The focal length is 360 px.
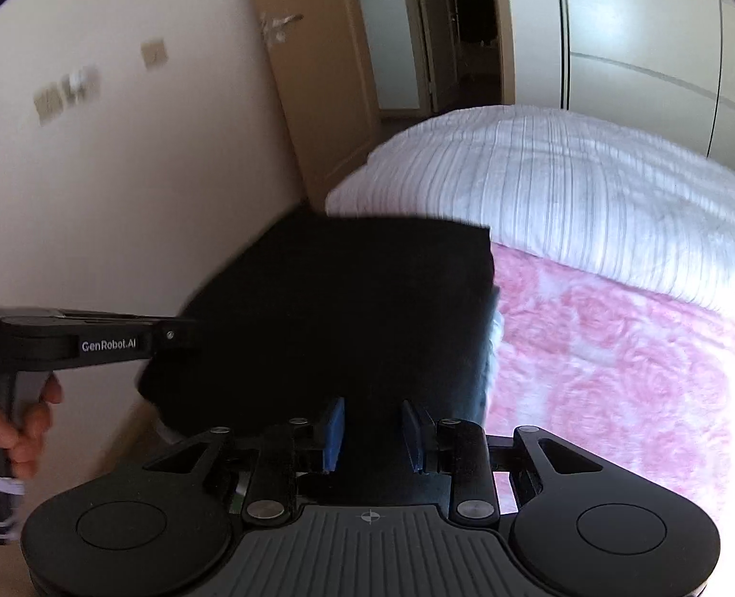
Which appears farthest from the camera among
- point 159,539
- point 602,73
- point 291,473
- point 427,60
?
point 427,60

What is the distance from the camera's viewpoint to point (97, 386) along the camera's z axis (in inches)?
34.95

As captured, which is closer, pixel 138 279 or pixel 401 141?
pixel 401 141

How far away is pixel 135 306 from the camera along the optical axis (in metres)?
1.033

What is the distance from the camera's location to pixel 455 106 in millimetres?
2938

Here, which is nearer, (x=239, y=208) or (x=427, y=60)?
(x=239, y=208)

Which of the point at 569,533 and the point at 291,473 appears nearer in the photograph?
the point at 569,533

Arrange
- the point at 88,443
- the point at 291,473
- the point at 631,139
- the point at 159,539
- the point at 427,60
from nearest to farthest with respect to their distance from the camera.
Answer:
the point at 159,539 < the point at 291,473 < the point at 631,139 < the point at 88,443 < the point at 427,60

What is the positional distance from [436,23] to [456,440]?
3.569 m

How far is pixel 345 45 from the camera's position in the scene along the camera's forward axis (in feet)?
4.992

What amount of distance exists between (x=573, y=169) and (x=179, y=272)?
1247mm

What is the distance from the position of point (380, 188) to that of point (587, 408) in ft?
1.618

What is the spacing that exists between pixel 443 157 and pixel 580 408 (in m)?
0.483

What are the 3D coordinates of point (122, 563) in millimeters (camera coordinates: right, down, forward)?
(-39, 40, 34)

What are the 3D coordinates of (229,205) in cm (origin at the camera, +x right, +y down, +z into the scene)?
(-55.6, -38.0, 133.0)

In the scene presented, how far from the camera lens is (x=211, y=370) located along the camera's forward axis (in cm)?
22.8

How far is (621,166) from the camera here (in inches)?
20.65

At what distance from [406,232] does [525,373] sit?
26.1cm

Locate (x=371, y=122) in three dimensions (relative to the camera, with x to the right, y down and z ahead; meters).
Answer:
(0.021, -1.041, 1.922)

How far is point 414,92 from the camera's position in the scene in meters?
2.714

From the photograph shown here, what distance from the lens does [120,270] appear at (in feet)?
3.153

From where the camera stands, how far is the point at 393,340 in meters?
0.228

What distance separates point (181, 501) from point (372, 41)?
3.320m
